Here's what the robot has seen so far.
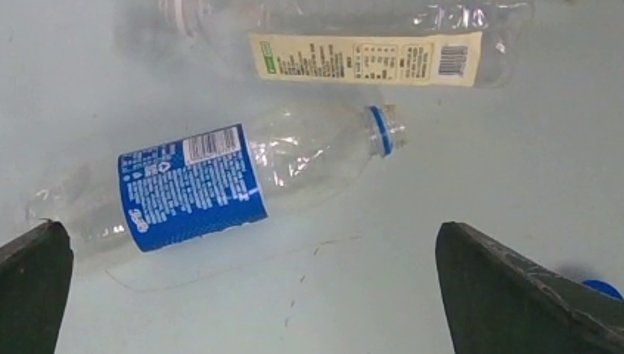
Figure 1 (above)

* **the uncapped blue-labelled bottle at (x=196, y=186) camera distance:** 34.9 cm
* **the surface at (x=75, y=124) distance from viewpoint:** 43.9 cm
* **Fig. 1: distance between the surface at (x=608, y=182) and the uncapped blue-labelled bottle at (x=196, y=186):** 24.2 cm
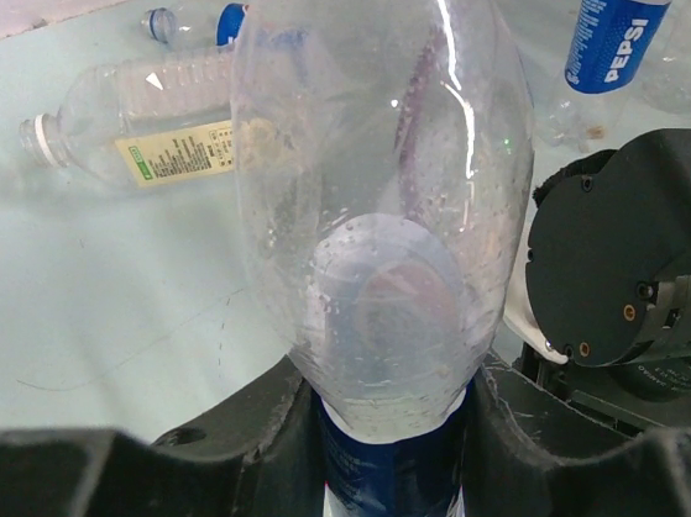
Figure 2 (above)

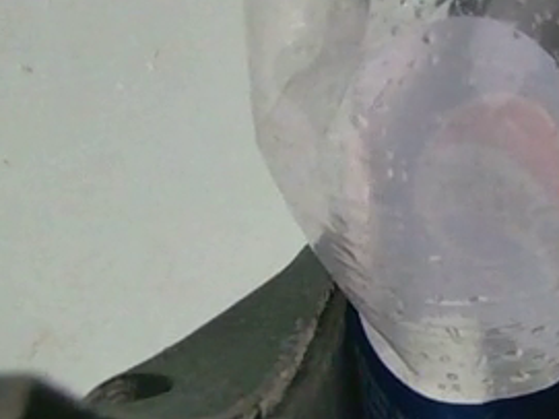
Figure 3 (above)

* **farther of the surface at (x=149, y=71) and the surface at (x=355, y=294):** the surface at (x=149, y=71)
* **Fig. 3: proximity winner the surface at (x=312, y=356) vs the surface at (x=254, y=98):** the surface at (x=312, y=356)
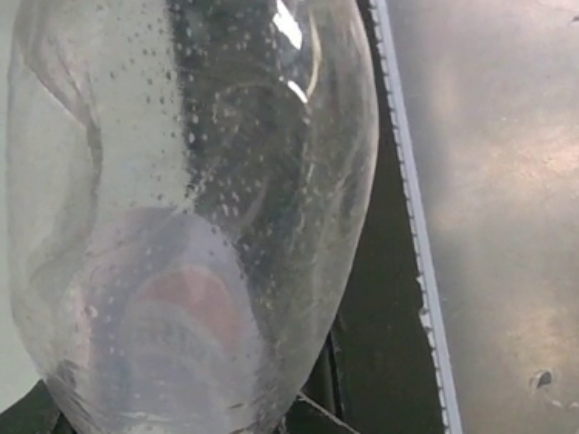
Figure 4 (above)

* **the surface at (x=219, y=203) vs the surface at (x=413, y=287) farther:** the surface at (x=413, y=287)
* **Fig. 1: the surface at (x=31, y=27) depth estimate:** 48.4 cm
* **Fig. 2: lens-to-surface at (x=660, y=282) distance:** 12.1 cm
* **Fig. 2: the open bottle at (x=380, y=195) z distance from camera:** 7.6 cm
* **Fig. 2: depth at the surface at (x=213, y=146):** 41.7 cm
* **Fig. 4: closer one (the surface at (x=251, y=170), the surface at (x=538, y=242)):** the surface at (x=251, y=170)
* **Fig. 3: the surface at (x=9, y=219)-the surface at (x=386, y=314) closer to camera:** the surface at (x=386, y=314)
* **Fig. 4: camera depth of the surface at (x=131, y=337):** 7.4 cm
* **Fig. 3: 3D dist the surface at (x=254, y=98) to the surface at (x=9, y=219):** 10.0 cm
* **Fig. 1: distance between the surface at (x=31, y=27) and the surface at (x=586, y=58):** 40.7 cm
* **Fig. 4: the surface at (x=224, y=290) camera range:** 7.7 cm
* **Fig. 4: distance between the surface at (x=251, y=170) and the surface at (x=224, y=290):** 1.4 cm
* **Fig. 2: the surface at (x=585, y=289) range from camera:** 14.3 cm
